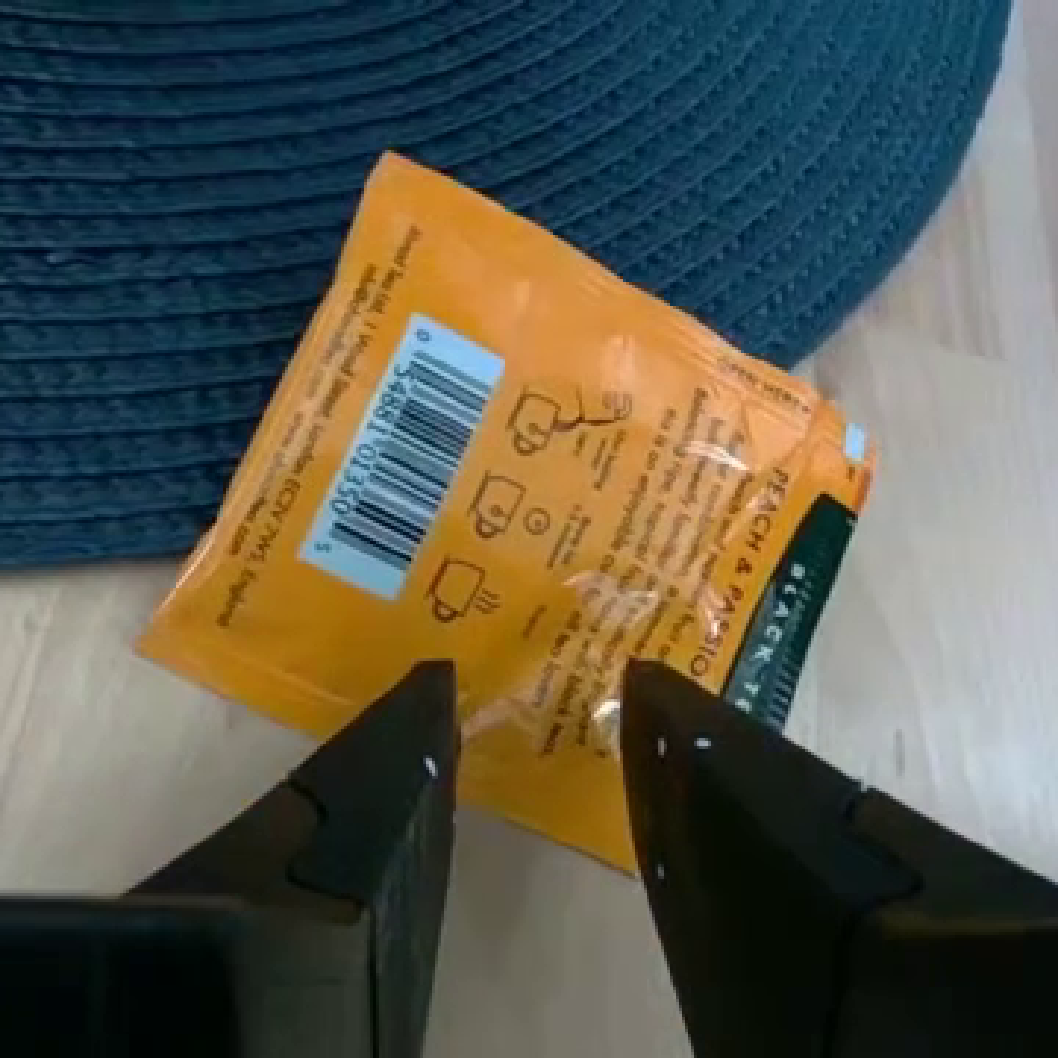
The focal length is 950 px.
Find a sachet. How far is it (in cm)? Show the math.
Pixel: (501, 548)
Opposite edges: (270, 404), (805, 669)
Size in the image = √((805 - 270)² + (669 - 404)²) = 597 px
Real size ≈ 7.0 cm
Distance from the camera = focal length × real size / size in the image = 950 × 7.0 / 597 = 11.1 cm
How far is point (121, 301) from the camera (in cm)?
11.4
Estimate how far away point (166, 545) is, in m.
0.105
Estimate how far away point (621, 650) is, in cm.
11.2
